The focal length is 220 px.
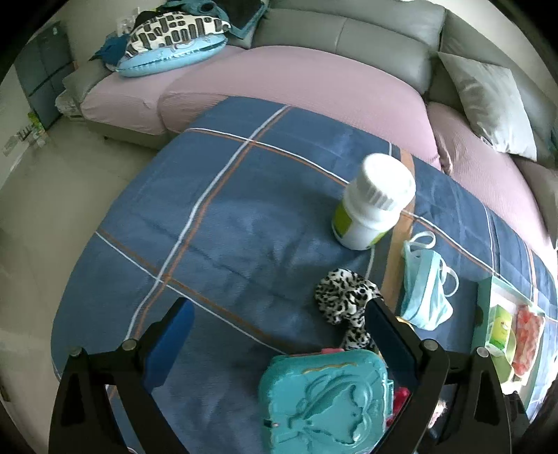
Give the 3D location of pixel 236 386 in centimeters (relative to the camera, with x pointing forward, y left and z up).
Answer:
(15.8, 3.7, -13.2)

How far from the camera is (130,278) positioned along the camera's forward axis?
190 millimetres

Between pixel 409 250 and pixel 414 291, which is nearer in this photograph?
pixel 414 291

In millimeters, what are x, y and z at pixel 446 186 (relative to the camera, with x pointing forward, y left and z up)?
(269, -284, 90)

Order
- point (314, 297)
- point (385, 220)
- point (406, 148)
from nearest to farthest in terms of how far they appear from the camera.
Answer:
1. point (385, 220)
2. point (314, 297)
3. point (406, 148)

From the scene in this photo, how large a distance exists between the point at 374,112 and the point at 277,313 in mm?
432

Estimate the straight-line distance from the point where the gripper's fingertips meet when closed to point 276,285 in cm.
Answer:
7.1

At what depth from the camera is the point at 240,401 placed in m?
0.152

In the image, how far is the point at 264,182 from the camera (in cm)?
24.4

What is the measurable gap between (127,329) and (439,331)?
0.342 metres

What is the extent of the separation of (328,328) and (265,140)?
0.810 ft

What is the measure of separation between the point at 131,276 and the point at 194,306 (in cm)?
8.3

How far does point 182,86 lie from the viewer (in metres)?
0.441

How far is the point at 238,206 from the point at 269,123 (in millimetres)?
163

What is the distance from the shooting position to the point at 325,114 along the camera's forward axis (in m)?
0.346

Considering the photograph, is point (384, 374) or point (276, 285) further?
point (276, 285)

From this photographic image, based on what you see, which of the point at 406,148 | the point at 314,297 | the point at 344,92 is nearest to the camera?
the point at 314,297

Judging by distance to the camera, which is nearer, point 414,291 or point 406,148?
point 414,291

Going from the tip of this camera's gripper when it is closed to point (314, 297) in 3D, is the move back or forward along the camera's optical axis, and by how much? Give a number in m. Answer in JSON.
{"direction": "forward", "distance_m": 0.064}

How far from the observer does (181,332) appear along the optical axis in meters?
0.089

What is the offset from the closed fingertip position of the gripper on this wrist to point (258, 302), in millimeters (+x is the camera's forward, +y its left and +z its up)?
(63, 18, -23)

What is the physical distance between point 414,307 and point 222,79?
23.65 inches

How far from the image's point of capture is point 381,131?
1.107 feet

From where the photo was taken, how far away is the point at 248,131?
11.22 inches

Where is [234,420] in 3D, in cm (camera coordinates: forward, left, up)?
(14.3, 4.0, -16.7)

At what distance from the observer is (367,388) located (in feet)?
0.314

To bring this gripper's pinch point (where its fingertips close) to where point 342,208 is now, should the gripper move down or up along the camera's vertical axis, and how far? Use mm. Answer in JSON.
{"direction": "up", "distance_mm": 64}
